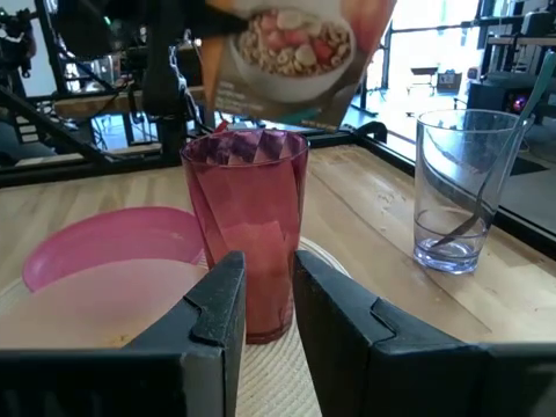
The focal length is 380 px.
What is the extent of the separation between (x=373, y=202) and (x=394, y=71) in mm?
4469

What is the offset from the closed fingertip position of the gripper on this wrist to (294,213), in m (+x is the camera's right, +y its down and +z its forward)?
(0.011, -0.015, 0.148)

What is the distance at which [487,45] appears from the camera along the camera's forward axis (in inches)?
153.42

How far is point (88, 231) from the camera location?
443mm

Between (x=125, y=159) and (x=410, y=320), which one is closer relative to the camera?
(x=410, y=320)

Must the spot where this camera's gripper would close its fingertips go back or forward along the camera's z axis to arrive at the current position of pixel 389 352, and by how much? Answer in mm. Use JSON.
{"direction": "back", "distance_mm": 51}

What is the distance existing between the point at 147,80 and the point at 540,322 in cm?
61.7

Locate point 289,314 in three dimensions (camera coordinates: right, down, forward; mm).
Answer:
(8, 87, 309)

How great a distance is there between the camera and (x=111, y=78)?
5.993 ft

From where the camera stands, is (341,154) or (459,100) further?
(459,100)

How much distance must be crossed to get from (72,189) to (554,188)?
3.127 meters

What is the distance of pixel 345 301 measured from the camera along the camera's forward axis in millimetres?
75

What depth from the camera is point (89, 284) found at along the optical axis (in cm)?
27.9

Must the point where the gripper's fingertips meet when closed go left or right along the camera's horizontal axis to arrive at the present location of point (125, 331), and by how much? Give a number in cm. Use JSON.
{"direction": "left", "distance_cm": 12.4}

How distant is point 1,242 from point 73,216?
9.9 centimetres

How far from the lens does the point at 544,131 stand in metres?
3.816

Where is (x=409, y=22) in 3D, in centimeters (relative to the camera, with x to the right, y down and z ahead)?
(144.8, -206.6, 430.6)

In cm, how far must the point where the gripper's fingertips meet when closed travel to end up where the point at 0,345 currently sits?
23.0

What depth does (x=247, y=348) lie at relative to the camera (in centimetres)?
30.0

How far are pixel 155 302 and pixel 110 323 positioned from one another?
4.1 cm

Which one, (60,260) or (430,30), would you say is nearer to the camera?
(60,260)

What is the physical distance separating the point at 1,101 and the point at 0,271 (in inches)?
14.03

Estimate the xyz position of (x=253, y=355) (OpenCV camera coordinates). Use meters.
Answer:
(-0.020, 0.115, 0.293)

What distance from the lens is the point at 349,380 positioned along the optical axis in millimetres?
71

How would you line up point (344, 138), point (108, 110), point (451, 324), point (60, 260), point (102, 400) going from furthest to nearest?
point (108, 110) → point (344, 138) → point (60, 260) → point (451, 324) → point (102, 400)

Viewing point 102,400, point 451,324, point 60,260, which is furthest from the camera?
point 60,260

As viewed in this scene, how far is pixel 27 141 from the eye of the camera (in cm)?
173.8
